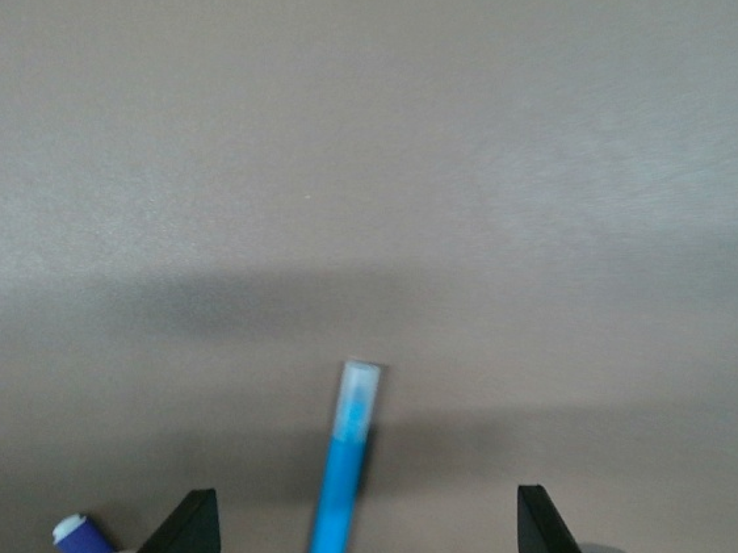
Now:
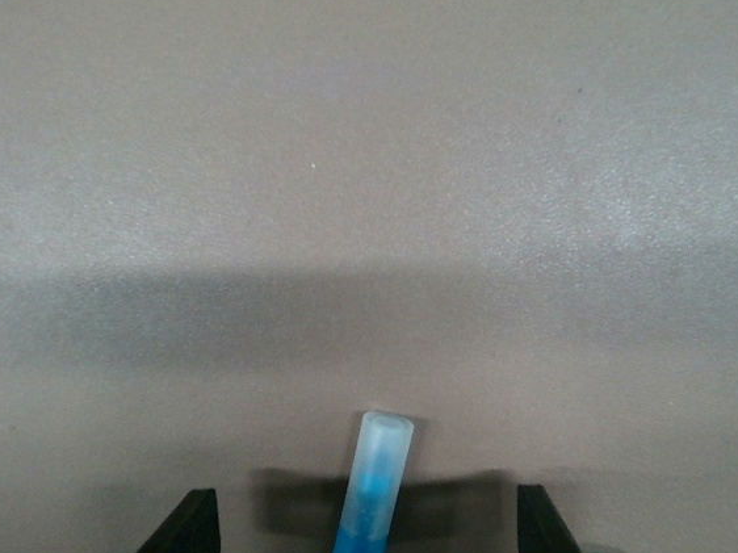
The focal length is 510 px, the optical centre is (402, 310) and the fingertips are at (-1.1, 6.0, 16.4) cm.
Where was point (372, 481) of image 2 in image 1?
[351, 408]
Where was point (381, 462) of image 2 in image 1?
[358, 392]
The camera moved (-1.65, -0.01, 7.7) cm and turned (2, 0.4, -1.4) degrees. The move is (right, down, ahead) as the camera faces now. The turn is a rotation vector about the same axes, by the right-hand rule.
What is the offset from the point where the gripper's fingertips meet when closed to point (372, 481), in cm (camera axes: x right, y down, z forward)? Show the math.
Match in image 1: (351, 408)
Lens distortion: small
Without the rotation = (351, 408) rotated by (-2, -0.4, 1.4) degrees = (344, 425)
Parallax in y = 425 - 481 = -56 px
Pixels from centre = 425 - 310 = 115 px
Depth = (focal length * move down - pixels from centre * move ahead) / parallax = (510 * (-0.01) - 115 * 7.7) / (-56) = (-5.1 - 885.5) / (-56) = -890.6 / (-56) = 15.9 cm
Right of the camera = (x - centre x) * depth / focal length = (372 - 402) * 15.9 / 510 = -0.9 cm
Down from the camera = (y - centre y) * depth / focal length = (481 - 310) * 15.9 / 510 = 5.3 cm
From the fingertips = (right, down, depth) - fingertips = (-0.9, 5.3, 15.9) - (-1.1, 6.0, 16.4) = (0.2, -0.7, -0.5) cm
If I closed now, would that point be between the fingertips? yes
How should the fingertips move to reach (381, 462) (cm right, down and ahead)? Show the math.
Match in image 1: (358, 392)
Lens distortion: small
Without the rotation = (358, 392) rotated by (-2, -0.4, 1.4) degrees = (352, 409)
Parallax in y = 409 - 462 = -53 px
Pixels from centre = 409 - 310 = 99 px
Depth = (focal length * move down - pixels from centre * move ahead) / parallax = (510 * (-0.01) - 99 * 7.7) / (-53) = (-5.1 - 762.3) / (-53) = -767.4 / (-53) = 14.5 cm
Right of the camera = (x - centre x) * depth / focal length = (381 - 402) * 14.5 / 510 = -0.6 cm
Down from the camera = (y - centre y) * depth / focal length = (462 - 310) * 14.5 / 510 = 4.3 cm
From the fingertips = (right, down, depth) - fingertips = (-0.6, 4.3, 14.5) - (-1.1, 6.0, 16.4) = (0.5, -1.7, -1.9) cm
If I closed now, would that point be between the fingertips? no
